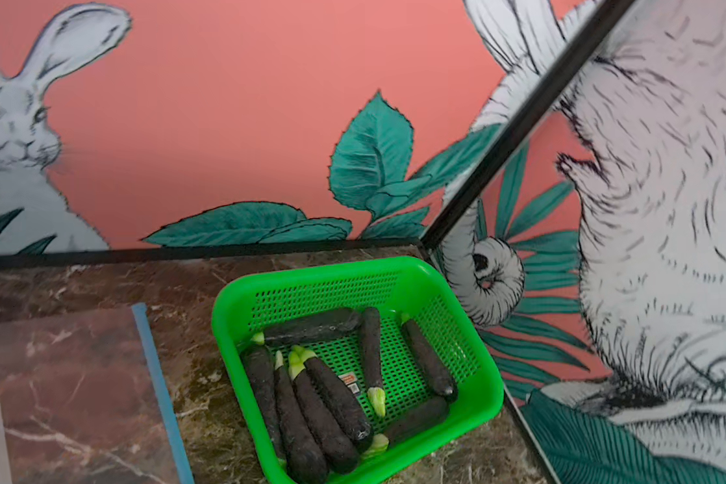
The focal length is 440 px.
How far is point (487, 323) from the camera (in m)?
0.919
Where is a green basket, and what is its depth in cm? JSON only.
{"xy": [399, 286], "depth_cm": 73.5}
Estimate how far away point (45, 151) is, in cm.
45.9
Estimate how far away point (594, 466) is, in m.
0.765
